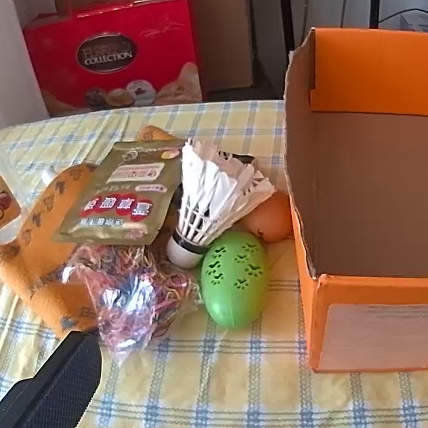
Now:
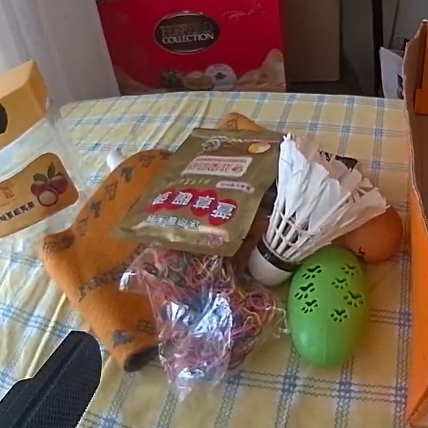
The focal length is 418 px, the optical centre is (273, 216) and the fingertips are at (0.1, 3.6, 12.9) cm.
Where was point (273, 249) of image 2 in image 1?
[185, 236]
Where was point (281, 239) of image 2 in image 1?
[189, 227]
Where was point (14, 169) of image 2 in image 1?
out of view
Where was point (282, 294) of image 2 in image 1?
[196, 273]
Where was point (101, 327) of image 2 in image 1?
[51, 317]
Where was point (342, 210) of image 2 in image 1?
[233, 198]
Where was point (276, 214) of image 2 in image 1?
[184, 207]
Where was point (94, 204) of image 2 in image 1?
[35, 216]
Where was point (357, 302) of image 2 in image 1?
[257, 272]
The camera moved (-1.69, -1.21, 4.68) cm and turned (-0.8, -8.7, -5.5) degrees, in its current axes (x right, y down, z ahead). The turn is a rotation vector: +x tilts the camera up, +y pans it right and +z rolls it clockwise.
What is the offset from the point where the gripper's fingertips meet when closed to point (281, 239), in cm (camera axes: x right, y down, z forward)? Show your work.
Same point in image 1: (189, 227)
Lens distortion: small
With the camera's turn undone = (189, 227) rotated by (0.8, 8.7, 5.5) degrees = (253, 216)
Shift in x = 253 - 281 = -28 px
Pixels from centre = 253 - 273 = -20 px
Depth = (focal length * move right - pixels from centre * move ahead) / shift = (418 * (-1.69) - (-20) * 4.68) / (-28) = (-706.42 - (-93.6)) / (-28) = -612.82 / (-28) = 21.9 cm
Right of the camera = (x - centre x) * depth / focal length = (281 - 273) * 21.9 / 418 = 0.4 cm
Down from the camera = (y - centre y) * depth / focal length = (239 - 216) * 21.9 / 418 = 1.2 cm
Offset = (right, down, depth) - fingertips = (0.4, 1.2, 21.9) - (0.1, 3.6, 12.9) = (0.3, -2.4, 9.0) cm
Would closing now pinch that exact spot? no
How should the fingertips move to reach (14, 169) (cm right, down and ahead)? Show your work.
Same point in image 1: out of view, so can't triangulate
Depth ≈ 25.6 cm
Right of the camera ≈ -18.5 cm
Down from the camera ≈ -3.3 cm
Offset = (right, down, depth) - fingertips = (-18.5, -3.3, 25.6) - (0.1, 3.6, 12.9) = (-18.6, -6.9, 12.7) cm
Would closing now pinch that exact spot? no
